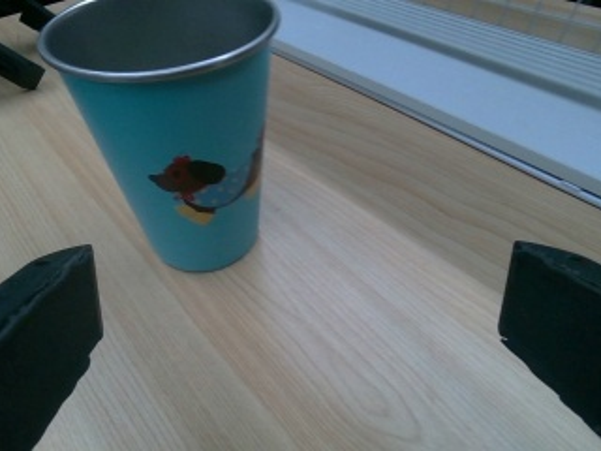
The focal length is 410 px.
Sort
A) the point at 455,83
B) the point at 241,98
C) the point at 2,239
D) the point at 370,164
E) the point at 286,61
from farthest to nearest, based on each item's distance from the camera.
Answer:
the point at 286,61 > the point at 455,83 > the point at 370,164 > the point at 2,239 > the point at 241,98

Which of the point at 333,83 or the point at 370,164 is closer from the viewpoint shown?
the point at 370,164

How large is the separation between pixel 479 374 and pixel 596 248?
0.106m

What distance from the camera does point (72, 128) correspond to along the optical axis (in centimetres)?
29.1

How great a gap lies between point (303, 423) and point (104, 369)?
0.088 meters

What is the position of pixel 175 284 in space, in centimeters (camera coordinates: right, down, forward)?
(-6.3, 3.0, 20.0)

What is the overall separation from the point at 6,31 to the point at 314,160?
0.391 m

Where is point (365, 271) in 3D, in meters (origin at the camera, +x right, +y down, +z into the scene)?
(0.032, 0.023, 0.210)

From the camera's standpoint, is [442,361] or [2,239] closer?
[442,361]

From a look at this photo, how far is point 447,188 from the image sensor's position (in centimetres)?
25.5

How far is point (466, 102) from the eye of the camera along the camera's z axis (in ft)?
0.959

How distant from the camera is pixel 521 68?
325 millimetres

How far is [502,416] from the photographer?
0.166m

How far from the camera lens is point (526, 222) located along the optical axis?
0.238 metres

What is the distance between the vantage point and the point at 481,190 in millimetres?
255

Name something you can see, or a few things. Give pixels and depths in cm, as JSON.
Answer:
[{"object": "cup", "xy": [179, 141], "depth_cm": 14.1}]

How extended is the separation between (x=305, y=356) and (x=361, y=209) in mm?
96

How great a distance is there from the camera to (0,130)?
0.948 ft
